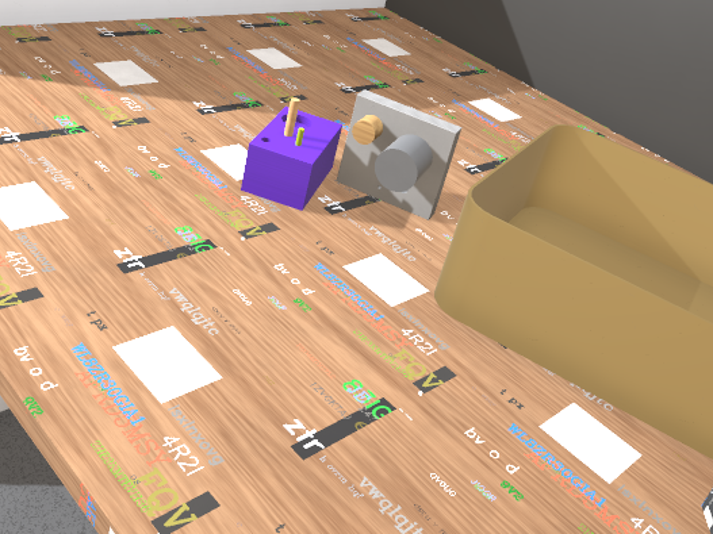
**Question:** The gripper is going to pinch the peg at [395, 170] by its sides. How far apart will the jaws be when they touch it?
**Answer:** About 0.053 metres.

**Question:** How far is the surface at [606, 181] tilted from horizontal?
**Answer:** About 90°.

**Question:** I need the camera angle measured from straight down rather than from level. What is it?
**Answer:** About 57°.

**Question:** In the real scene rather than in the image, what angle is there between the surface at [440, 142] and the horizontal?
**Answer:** About 90°.

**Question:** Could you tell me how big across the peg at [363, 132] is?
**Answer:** About 0.030 metres.

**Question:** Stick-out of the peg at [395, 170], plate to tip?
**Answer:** About 0.054 metres.

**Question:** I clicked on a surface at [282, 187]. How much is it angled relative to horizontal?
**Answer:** About 90°.

